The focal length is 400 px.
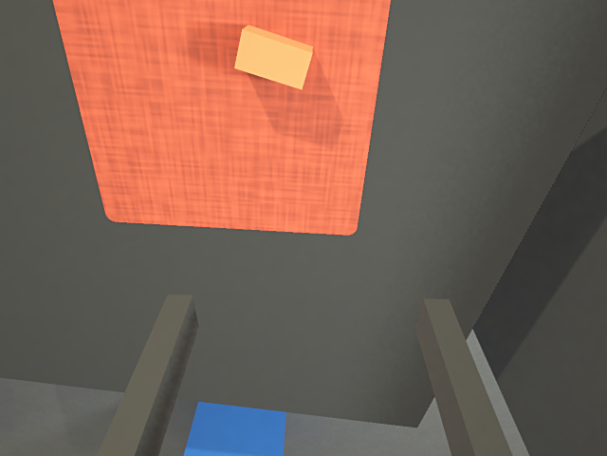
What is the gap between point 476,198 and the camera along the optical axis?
1.444 feet

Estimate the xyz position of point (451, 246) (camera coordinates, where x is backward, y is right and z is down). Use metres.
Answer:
(-0.476, 0.178, 0.022)

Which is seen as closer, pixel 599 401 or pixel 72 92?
pixel 72 92

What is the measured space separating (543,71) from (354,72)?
17.6cm

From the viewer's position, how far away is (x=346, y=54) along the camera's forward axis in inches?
14.32

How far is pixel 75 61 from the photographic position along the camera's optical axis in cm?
37.2

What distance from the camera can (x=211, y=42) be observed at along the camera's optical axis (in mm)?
361

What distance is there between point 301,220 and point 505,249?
247 millimetres

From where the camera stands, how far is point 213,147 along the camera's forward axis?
0.415m

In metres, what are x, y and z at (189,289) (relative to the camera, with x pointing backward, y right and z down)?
(-0.521, -0.150, 0.080)

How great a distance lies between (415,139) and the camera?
0.406m

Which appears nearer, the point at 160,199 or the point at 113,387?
the point at 160,199

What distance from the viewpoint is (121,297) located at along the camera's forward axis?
532 millimetres

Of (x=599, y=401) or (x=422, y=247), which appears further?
(x=599, y=401)

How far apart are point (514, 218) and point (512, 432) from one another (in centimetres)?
167.6

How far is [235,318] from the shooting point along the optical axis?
548mm

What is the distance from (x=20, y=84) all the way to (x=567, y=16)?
0.507 meters

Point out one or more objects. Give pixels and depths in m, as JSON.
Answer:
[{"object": "block", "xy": [273, 56], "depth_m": 0.333}]
